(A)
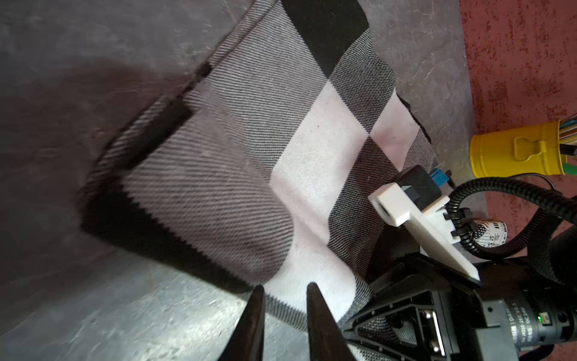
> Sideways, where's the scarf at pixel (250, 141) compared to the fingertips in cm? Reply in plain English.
The side-to-side move that centers the gripper on the scarf at pixel (250, 141) is 2.9 centimeters to the left.
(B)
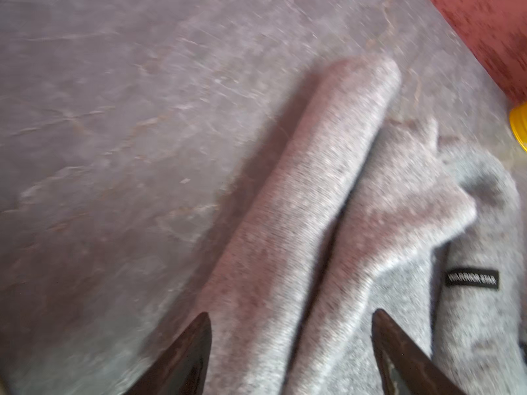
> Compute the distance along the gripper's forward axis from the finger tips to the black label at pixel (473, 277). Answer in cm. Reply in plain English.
The axial distance from the jaws to the black label at pixel (473, 277) is 9.4 centimeters.
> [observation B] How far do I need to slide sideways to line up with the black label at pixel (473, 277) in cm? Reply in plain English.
Seen from the wrist camera, the black label at pixel (473, 277) is offset from the fingertips by 17.4 centimeters to the right.
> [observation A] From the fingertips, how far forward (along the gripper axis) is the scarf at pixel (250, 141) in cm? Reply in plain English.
The approach depth from the fingertips to the scarf at pixel (250, 141) is about 9.4 centimeters.
